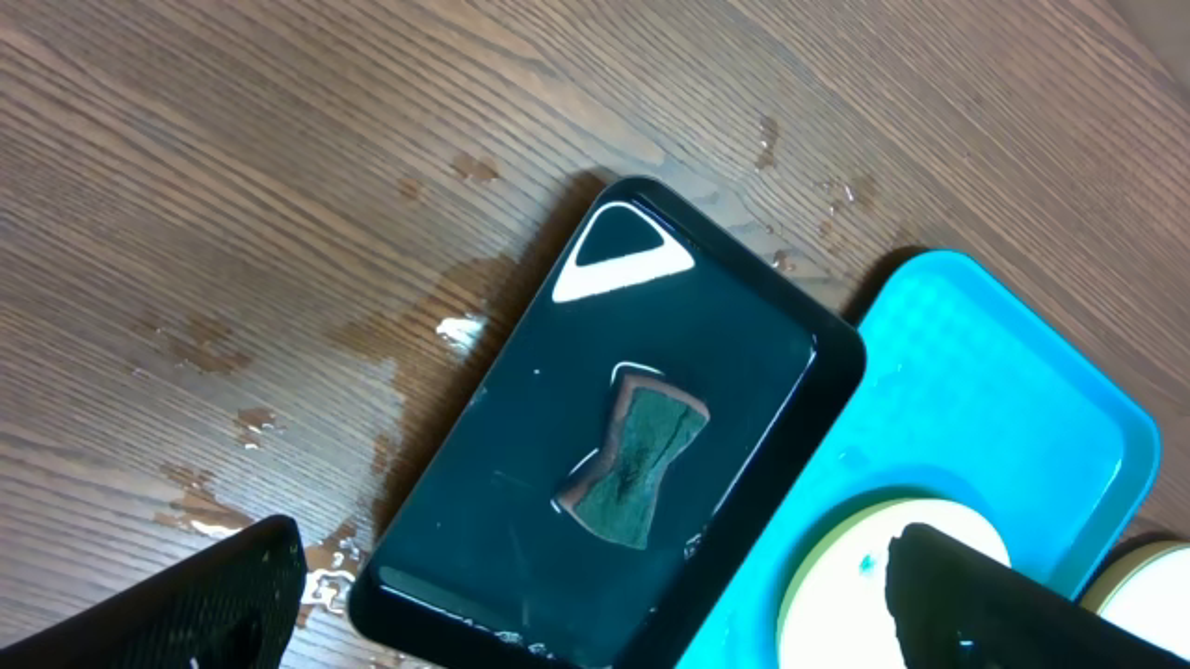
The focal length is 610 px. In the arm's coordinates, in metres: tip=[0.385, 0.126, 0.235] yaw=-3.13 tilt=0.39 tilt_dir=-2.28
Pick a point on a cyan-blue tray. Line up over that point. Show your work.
Cyan-blue tray: at (990, 424)
Going straight down, the gripper lands at: (476, 326)
Gap right in the image ≈ 0.354 m
Gap up in the image ≈ -0.081 m
Image right, in the arm's axes = (cos(yaw), sin(yaw)) = (cos(-3.13), sin(-3.13)) = (-1.000, -0.012)
Image up, in the arm's axes = (-sin(yaw), cos(yaw)) = (0.012, -1.000)
Move = gap right · image right + gap up · image up = 0.354 · (-1.000, -0.012) + (-0.081) · (0.012, -1.000) = (-0.355, 0.077) m
Goal = tip + move = (0.385, 0.126) + (-0.355, 0.077) = (0.030, 0.203) m
Distance to move = √((-0.355)² + 0.077²) = 0.363 m
Lined up already (within 0.02 m)? 0.363 ≥ 0.02, so no
